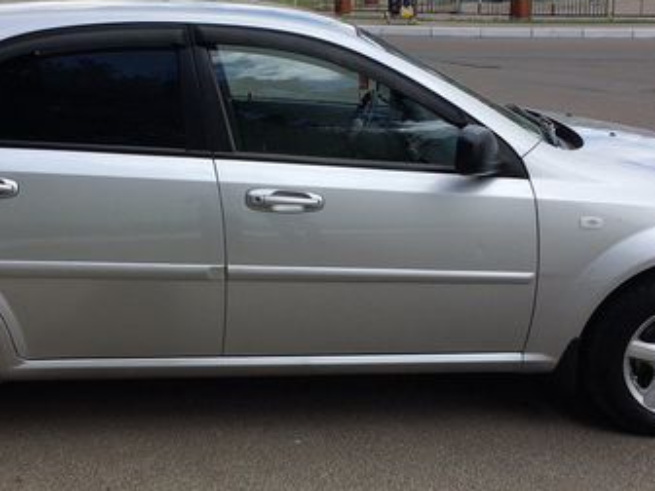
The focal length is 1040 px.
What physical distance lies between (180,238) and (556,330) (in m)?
1.37

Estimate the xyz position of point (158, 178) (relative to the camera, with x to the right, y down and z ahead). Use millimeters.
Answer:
(-568, -226, 3485)

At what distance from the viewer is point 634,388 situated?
3.81m

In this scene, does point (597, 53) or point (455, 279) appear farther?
point (597, 53)

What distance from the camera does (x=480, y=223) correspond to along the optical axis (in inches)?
142

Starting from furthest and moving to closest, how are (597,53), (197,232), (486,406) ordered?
(597,53)
(486,406)
(197,232)

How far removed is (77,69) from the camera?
11.8 ft

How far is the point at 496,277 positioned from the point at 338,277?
1.81ft

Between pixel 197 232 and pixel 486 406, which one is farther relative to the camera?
pixel 486 406

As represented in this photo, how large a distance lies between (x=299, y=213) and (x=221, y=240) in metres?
0.28

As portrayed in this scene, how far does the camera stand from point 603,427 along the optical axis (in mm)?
3937

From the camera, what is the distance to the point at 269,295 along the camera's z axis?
141 inches

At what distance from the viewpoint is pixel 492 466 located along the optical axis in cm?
365

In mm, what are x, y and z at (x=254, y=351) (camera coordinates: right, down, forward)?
(-259, 375, 3695)

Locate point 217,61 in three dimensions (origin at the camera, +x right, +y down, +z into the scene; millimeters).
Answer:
(-389, -650, 3652)

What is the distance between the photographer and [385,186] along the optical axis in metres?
3.58

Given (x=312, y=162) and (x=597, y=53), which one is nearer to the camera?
(x=312, y=162)

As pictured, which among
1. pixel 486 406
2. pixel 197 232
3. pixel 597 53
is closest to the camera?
pixel 197 232

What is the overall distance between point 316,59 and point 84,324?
1.24 meters

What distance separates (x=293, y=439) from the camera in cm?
383

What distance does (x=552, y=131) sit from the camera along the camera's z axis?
13.8 feet

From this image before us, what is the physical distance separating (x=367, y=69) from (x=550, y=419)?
1495 millimetres

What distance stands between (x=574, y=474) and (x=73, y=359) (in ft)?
5.80
